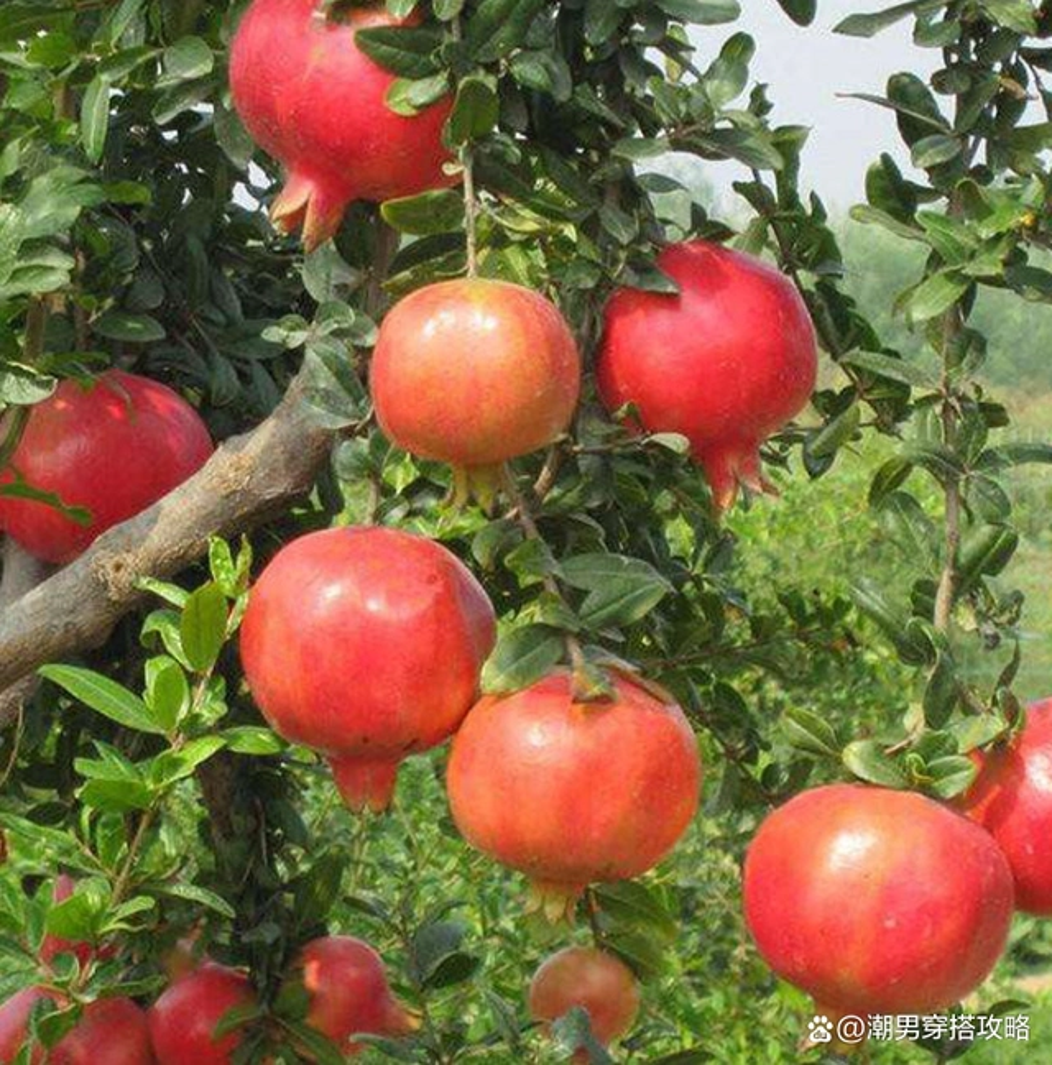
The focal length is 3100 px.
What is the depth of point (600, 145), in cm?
109.5
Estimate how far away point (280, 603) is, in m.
1.027
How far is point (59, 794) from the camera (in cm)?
143.3
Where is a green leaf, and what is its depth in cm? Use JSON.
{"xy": [104, 697], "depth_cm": 115.9}
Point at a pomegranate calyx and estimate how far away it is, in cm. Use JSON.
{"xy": [309, 209], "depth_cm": 108.0}
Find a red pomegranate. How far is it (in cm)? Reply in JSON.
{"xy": [367, 650], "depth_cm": 100.8}
